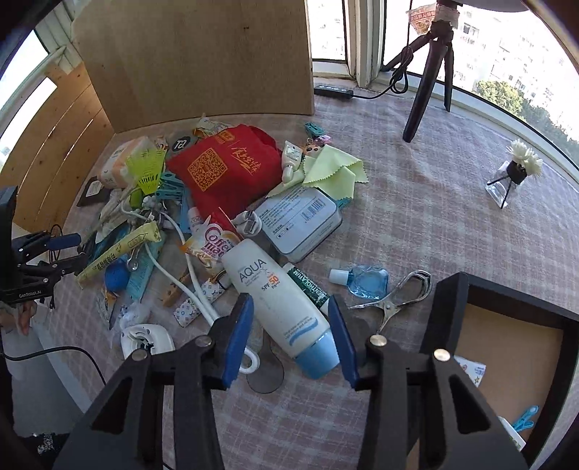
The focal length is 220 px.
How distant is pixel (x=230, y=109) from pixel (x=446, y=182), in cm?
35.1 cm
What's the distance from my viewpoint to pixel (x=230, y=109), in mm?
325 mm
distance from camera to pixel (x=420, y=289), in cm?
19.3 cm
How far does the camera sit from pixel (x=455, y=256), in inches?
7.7 in
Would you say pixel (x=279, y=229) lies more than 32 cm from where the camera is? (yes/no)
No
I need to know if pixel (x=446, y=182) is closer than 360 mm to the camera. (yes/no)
Yes
